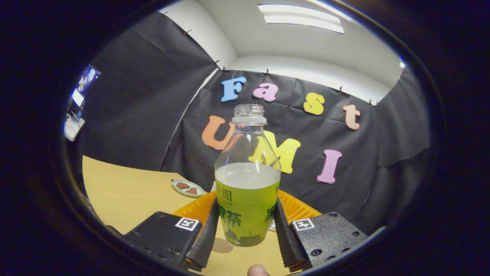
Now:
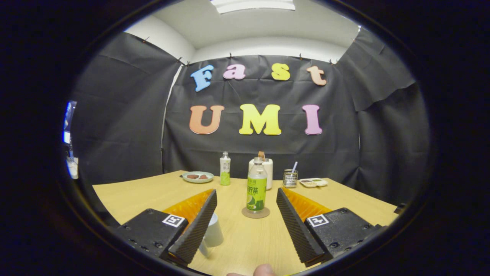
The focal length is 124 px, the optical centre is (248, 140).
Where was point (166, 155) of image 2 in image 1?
[170, 153]
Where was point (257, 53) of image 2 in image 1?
[296, 75]
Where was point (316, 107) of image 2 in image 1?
[338, 154]
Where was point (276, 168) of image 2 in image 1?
hidden
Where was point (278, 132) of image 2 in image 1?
[289, 170]
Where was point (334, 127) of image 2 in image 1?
[348, 180]
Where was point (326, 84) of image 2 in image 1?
[358, 129]
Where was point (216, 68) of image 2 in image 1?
[249, 82]
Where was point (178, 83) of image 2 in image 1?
[207, 87]
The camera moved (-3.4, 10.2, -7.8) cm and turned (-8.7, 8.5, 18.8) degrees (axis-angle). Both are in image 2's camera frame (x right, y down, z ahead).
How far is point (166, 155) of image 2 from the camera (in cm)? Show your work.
Same point in image 1: (170, 153)
Lens distortion: too large to triangulate
Estimated depth ≈ 94.7 cm
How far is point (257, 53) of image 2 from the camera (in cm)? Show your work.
Same point in image 1: (296, 75)
Lens distortion: too large to triangulate
Estimated depth ≈ 106.8 cm
